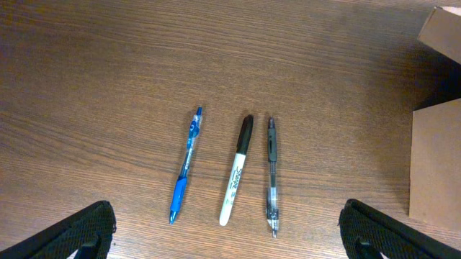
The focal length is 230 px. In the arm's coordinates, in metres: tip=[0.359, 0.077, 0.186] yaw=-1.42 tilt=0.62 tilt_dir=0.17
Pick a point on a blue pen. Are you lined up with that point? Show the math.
Blue pen: at (181, 183)
Spot straight below the gripper: (232, 184)
Gap right in the picture ~ -0.060 m
Gap up in the picture ~ 0.002 m
Picture right, in the arm's axes = (cos(yaw), sin(yaw)) = (cos(-1.42), sin(-1.42)) = (0.150, -0.989)
Picture up, in the arm's axes = (-sin(yaw), cos(yaw)) = (0.989, 0.150)
Move = gap right * picture right + gap up * picture up = -0.060 * (0.150, -0.989) + 0.002 * (0.989, 0.150) = (-0.007, 0.060) m
Goal = tip + move = (0.359, 0.077) + (-0.007, 0.060) = (0.352, 0.137) m
Length of the move = sqrt((-0.007)**2 + 0.060**2) = 0.060 m
Lined up (within 0.02 m)? 0.060 >= 0.02, so no
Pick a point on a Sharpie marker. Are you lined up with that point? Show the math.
Sharpie marker: at (247, 126)
Spot straight below the gripper: (232, 184)
Gap right in the picture ~ 0.018 m
Gap up in the picture ~ 0.071 m
Picture right, in the arm's axes = (cos(yaw), sin(yaw)) = (cos(-1.42), sin(-1.42)) = (0.150, -0.989)
Picture up, in the arm's axes = (-sin(yaw), cos(yaw)) = (0.989, 0.150)
Move = gap right * picture right + gap up * picture up = 0.018 * (0.150, -0.989) + 0.071 * (0.989, 0.150) = (0.073, -0.007) m
Goal = tip + move = (0.359, 0.077) + (0.073, -0.007) = (0.432, 0.070) m
Length of the move = sqrt(0.073**2 + (-0.007)**2) = 0.073 m
Lined up (within 0.02 m)? 0.073 >= 0.02, so no
